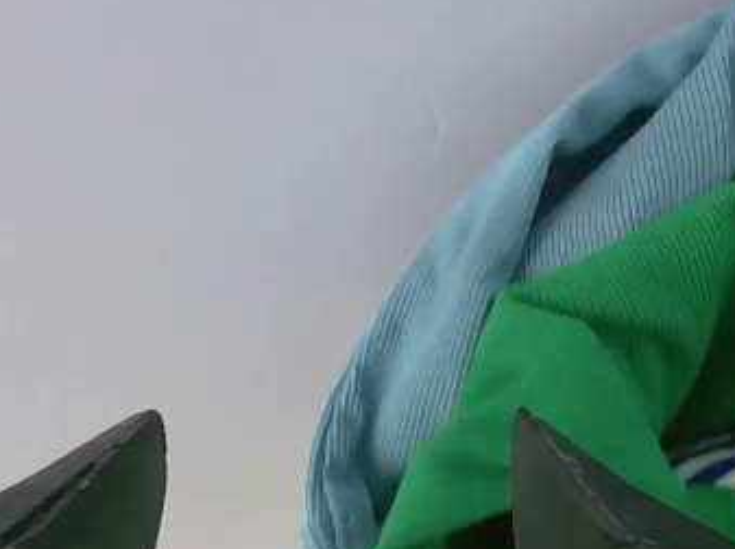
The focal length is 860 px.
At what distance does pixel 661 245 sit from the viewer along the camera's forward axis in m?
0.186

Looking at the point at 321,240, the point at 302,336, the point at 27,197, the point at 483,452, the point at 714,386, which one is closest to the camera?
the point at 483,452

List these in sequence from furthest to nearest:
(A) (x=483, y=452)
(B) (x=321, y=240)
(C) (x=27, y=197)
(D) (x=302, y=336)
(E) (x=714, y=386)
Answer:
(D) (x=302, y=336) > (B) (x=321, y=240) > (E) (x=714, y=386) > (C) (x=27, y=197) > (A) (x=483, y=452)

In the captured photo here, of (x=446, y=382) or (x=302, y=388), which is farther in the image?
(x=302, y=388)

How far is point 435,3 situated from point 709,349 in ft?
0.341

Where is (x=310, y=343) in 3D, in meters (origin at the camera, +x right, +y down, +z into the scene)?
(-0.017, 0.021, 0.264)

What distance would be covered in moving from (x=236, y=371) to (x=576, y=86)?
0.127 meters

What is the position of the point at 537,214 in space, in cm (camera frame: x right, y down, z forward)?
(4.1, -1.4, 20.8)

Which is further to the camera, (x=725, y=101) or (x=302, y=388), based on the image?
(x=302, y=388)

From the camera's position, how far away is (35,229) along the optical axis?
0.634 feet

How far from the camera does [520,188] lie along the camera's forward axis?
0.672 feet

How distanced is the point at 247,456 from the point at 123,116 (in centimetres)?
15.0

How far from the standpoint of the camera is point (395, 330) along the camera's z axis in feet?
0.689

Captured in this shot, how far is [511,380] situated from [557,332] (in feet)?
0.046

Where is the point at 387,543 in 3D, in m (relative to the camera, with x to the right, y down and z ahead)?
(0.004, 0.053, 0.165)

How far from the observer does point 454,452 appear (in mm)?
168

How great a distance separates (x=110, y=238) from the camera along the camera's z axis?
0.203 meters

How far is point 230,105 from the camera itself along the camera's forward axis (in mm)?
191

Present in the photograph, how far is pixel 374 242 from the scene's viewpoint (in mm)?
243

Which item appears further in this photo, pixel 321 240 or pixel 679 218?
pixel 321 240

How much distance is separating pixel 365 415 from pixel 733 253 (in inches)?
3.61

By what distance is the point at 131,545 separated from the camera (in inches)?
5.01
